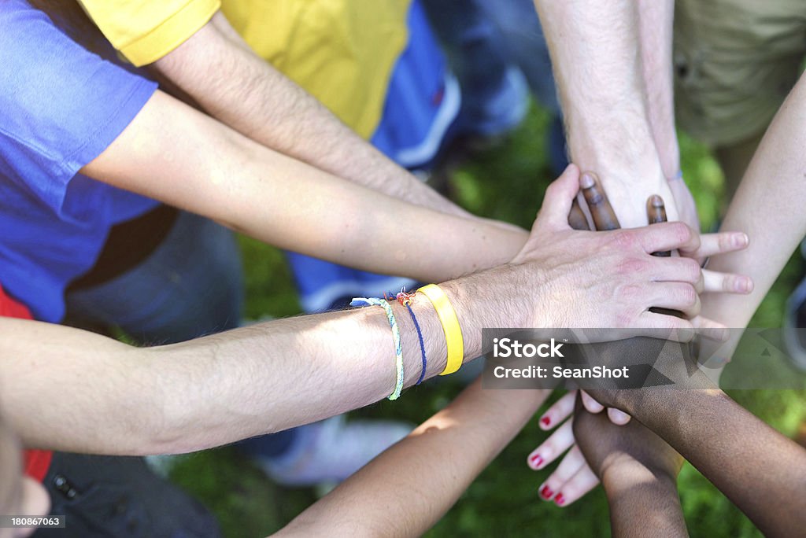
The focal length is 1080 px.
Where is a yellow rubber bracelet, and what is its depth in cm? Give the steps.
Location: (446, 327)
Edges: (434, 284), (459, 368)
Apparent span = sqrt((459 - 434)**2 + (368 - 284)**2) = 88 px
Physical span ~ 6.5 cm
Depth = focal length * physical span / apparent span = 1080 * 6.5 / 88 = 79.8 cm
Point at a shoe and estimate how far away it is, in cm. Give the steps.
Location: (333, 451)
Edges: (265, 472), (410, 425)
Apparent span = sqrt((410 - 265)**2 + (472 - 425)**2) = 152 px
Physical span ~ 16.7 cm
Depth = focal length * physical span / apparent span = 1080 * 16.7 / 152 = 118.7 cm
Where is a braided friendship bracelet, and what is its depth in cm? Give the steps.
Location: (393, 335)
Edges: (374, 297), (399, 397)
Apparent span = sqrt((399 - 374)**2 + (397 - 297)**2) = 103 px
Physical span ~ 7.5 cm
Depth = focal length * physical span / apparent span = 1080 * 7.5 / 103 = 78.6 cm
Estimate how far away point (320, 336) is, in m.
0.77
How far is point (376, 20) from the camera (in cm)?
97.9
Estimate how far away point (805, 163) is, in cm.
86.8
